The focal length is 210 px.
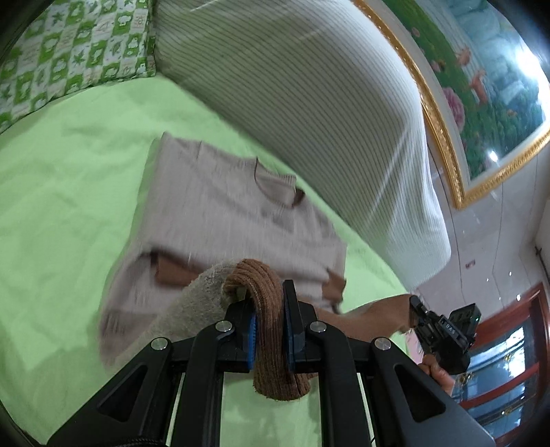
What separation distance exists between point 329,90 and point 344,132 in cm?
9.0

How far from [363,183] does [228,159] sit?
12.07 inches

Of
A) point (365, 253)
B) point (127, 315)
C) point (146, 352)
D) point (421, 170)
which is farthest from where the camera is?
point (365, 253)

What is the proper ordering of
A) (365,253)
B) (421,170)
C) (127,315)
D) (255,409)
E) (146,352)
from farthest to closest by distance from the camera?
(365,253) > (421,170) > (255,409) > (127,315) > (146,352)

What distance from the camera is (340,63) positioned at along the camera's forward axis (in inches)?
10.16

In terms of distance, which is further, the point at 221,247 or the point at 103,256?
the point at 221,247

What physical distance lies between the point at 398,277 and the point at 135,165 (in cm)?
95.1

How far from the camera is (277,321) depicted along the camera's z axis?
9.2 cm

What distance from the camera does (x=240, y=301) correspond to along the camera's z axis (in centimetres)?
9.8

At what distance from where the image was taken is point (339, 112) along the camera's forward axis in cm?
33.3

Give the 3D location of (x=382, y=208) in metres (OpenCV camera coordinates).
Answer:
(0.294, -0.055, 0.508)

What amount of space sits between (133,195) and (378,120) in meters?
0.425

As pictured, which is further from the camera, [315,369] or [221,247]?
[221,247]

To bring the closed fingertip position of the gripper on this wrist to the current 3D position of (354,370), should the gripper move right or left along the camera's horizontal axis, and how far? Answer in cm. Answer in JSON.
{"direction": "right", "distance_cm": 2.6}

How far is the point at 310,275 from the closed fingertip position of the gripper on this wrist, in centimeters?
27.8

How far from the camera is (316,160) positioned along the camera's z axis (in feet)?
1.390

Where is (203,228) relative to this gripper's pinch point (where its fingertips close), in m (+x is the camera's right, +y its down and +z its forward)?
(-0.088, -0.035, 0.136)

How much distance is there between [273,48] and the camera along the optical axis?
0.842ft

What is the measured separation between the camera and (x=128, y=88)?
9.23 inches

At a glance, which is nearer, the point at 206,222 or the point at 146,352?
the point at 146,352

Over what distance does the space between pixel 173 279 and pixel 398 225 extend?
611 mm

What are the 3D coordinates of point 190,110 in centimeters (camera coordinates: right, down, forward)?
(-14.3, -21.0, 31.2)

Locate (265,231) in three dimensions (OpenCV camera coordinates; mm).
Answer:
(-10, 4, 344)

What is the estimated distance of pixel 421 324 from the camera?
25.9 centimetres

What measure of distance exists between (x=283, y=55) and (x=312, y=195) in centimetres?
30.5

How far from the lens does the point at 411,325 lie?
268mm

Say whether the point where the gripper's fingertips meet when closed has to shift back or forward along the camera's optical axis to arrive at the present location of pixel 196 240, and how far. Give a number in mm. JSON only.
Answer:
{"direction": "forward", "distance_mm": 122}
